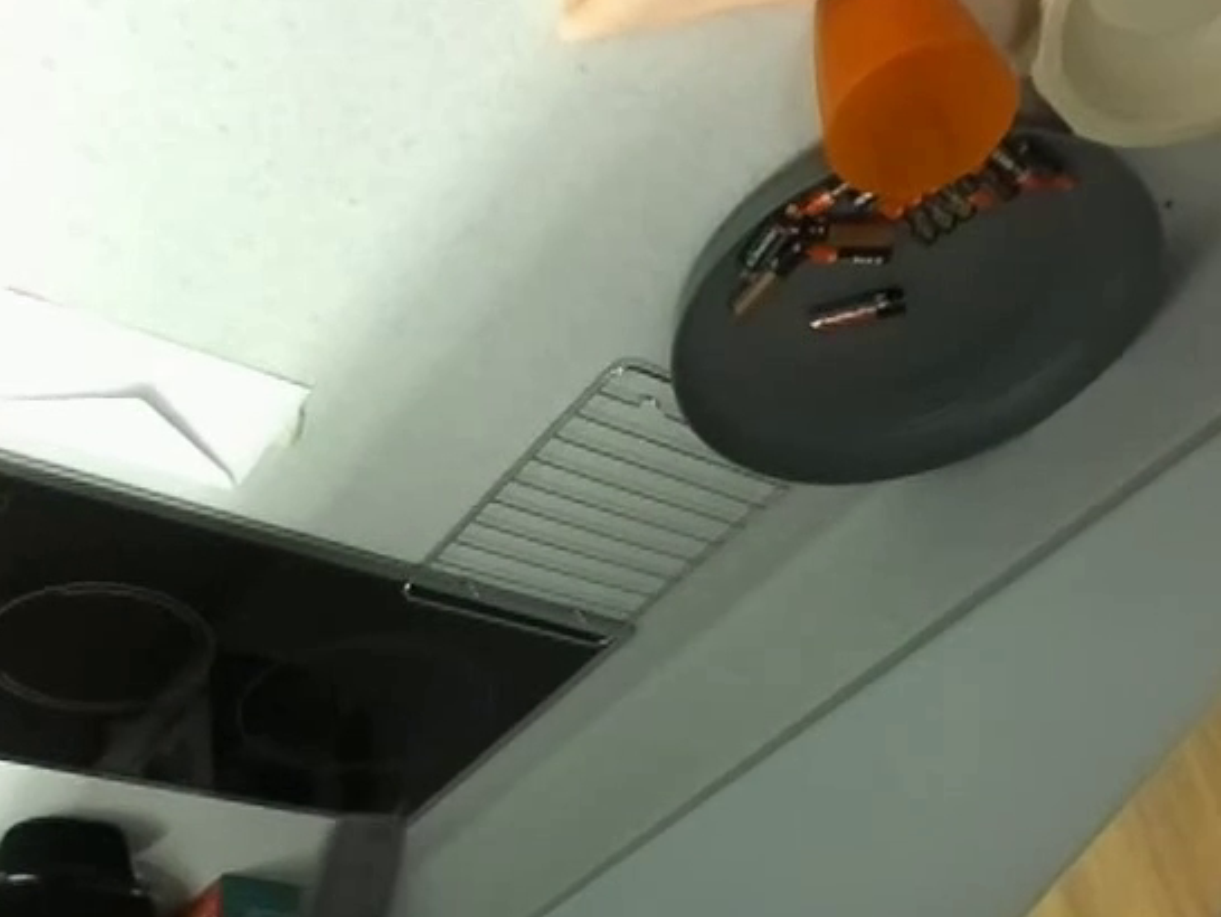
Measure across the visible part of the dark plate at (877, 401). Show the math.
Physical size ≈ 25.8 cm
Edge pixels: (676, 334), (1163, 283)
Apparent size = sqrt((1163 - 676)^2 + (334 - 283)^2) = 490 px
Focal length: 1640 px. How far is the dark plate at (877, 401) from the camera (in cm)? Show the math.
Depth = focal length * physical size / apparent size = 1640 * 25.8 / 490 = 86.4 cm
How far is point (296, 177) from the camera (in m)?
0.752
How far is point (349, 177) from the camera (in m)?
0.756
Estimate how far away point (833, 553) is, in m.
1.045
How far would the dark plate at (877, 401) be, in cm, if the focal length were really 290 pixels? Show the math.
Depth = focal length * physical size / apparent size = 290 * 25.8 / 490 = 15.3 cm
